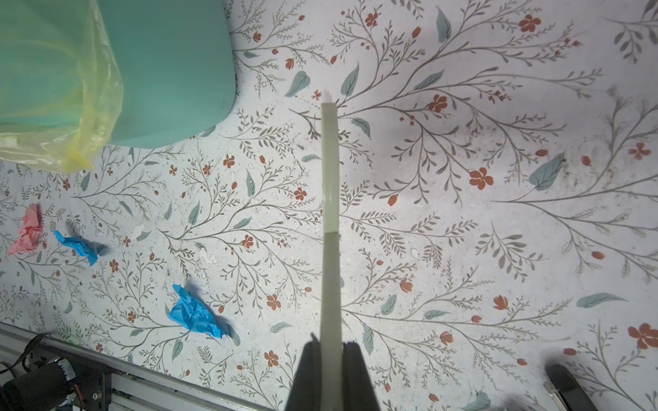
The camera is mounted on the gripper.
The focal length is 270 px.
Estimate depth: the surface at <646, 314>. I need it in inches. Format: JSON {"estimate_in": 7.9}
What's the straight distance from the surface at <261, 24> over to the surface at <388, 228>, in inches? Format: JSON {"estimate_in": 10.4}
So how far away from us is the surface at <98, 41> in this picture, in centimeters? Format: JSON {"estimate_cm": 18.1}
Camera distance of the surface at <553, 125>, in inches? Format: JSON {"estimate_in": 8.6}
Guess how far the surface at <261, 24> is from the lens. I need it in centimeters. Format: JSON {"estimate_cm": 31.6}
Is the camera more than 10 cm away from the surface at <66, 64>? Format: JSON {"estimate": true}
